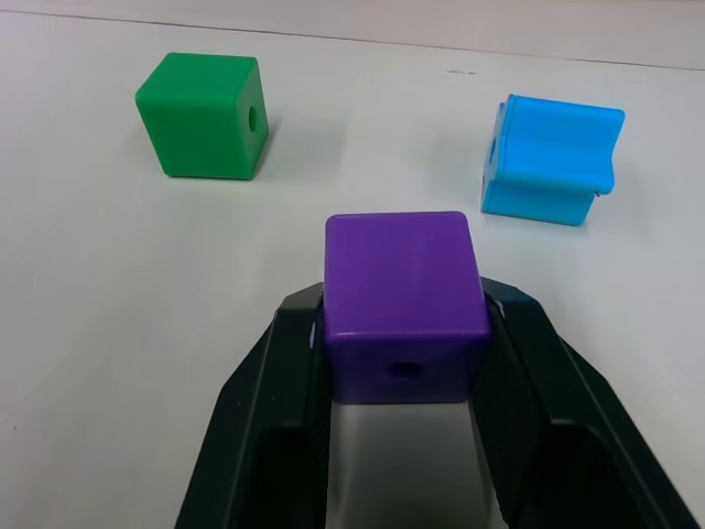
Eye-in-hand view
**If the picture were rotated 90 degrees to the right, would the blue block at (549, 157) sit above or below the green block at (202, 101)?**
Below

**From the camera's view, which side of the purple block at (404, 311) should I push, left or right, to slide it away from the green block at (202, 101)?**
Left

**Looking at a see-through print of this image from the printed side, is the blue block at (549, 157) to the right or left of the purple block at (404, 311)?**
Right

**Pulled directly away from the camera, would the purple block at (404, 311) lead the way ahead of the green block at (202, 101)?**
No

